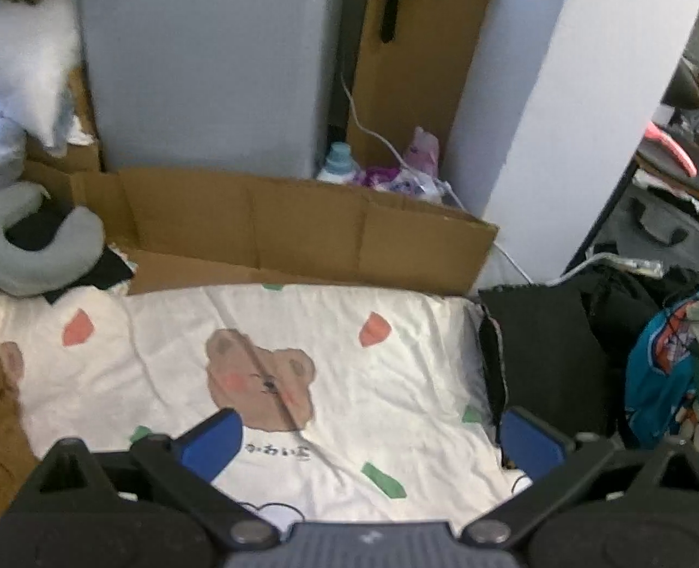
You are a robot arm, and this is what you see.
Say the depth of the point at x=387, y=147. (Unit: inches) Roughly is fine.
I'd say 38 inches.
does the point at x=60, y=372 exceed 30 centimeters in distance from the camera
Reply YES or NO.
YES
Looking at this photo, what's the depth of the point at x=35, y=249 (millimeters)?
About 641 millimeters.
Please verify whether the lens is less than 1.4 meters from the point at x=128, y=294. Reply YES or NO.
YES
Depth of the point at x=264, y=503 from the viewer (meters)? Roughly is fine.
About 0.54 meters from the camera.
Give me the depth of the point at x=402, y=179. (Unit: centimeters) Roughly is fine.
Its depth is about 77 centimeters.
